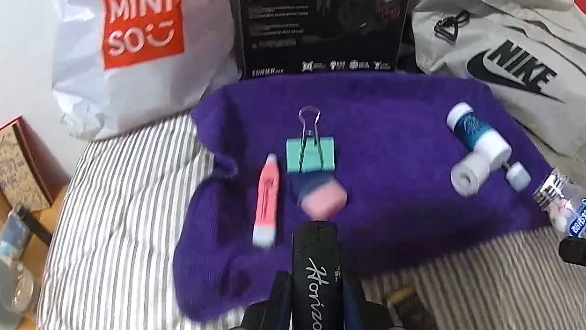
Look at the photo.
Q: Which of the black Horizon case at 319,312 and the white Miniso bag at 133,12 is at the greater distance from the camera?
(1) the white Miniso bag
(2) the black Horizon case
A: (1) the white Miniso bag
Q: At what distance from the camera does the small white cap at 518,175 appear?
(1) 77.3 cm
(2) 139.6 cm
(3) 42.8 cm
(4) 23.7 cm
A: (4) 23.7 cm
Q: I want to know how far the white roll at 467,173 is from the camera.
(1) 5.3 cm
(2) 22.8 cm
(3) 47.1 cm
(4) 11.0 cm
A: (2) 22.8 cm
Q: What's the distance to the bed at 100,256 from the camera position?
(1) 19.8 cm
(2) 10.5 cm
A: (1) 19.8 cm
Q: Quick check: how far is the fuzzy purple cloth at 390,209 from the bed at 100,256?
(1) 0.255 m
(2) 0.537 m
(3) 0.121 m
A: (1) 0.255 m
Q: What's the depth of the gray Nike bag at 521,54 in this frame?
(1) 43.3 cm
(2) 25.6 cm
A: (2) 25.6 cm
